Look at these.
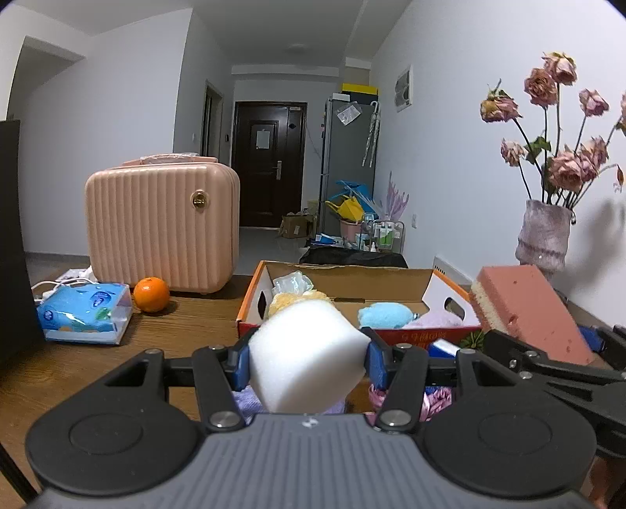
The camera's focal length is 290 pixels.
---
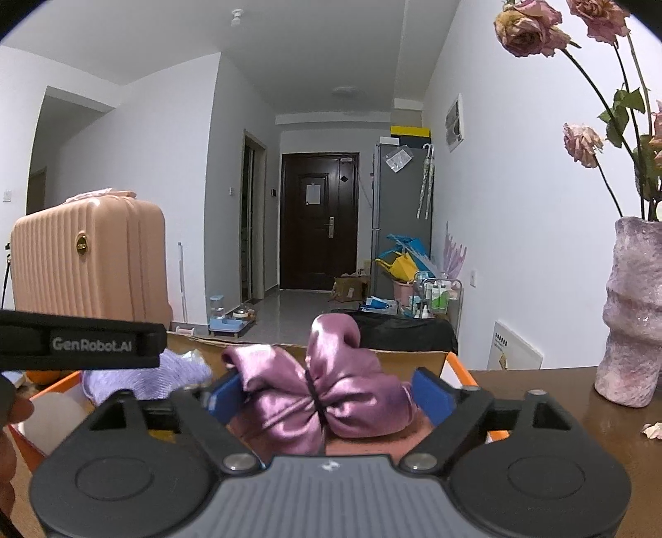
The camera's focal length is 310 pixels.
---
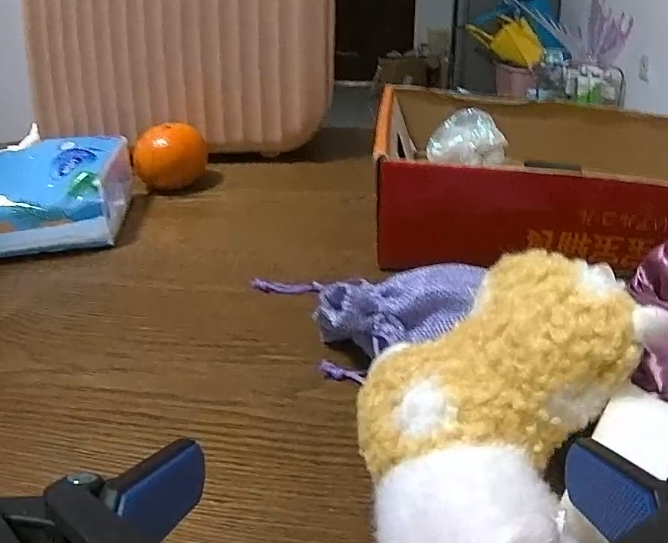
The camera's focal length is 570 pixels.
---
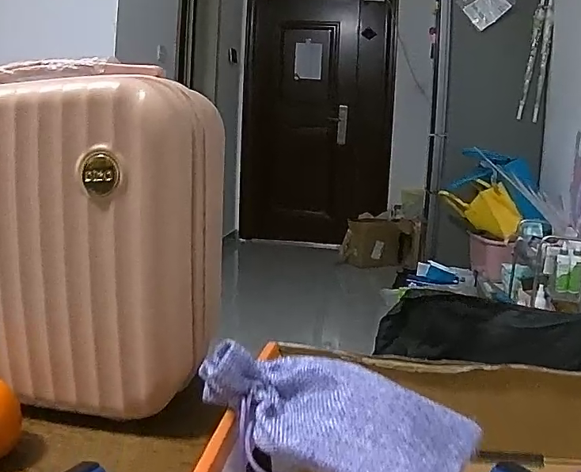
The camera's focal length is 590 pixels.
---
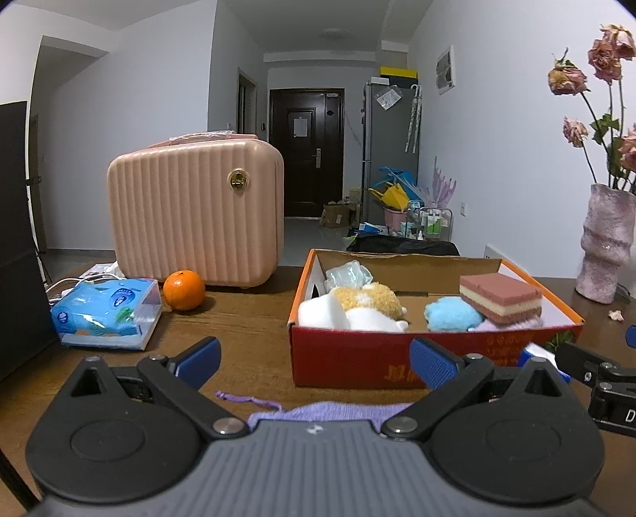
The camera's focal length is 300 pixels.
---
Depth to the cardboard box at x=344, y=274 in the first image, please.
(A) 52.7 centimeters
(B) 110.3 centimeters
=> A
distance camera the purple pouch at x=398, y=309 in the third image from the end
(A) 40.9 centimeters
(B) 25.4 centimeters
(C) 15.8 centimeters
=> B
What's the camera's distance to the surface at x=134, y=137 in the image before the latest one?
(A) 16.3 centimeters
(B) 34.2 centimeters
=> B
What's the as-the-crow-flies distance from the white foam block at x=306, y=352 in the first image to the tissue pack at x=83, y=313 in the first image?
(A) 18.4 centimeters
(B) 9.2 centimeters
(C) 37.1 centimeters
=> C
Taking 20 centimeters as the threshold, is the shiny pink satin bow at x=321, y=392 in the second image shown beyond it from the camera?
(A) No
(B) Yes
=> A
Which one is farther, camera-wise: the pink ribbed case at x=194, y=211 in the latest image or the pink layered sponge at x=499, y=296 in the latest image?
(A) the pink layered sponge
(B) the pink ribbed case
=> B
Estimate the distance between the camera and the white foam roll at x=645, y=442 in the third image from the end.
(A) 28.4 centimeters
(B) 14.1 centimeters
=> B
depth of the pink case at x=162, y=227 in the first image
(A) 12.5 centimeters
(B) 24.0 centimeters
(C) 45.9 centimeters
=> C
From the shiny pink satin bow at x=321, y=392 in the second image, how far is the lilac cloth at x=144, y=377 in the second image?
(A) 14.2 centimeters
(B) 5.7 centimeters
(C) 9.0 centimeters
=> A
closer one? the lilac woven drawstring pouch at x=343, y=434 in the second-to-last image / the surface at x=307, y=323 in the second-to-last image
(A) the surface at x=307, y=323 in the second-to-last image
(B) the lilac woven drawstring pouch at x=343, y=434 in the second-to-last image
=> B
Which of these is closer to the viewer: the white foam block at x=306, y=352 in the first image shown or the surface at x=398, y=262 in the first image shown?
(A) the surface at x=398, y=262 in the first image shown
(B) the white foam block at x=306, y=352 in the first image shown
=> B
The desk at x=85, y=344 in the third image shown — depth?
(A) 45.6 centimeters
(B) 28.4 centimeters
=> B
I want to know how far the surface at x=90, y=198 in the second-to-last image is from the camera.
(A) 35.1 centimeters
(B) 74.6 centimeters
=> A
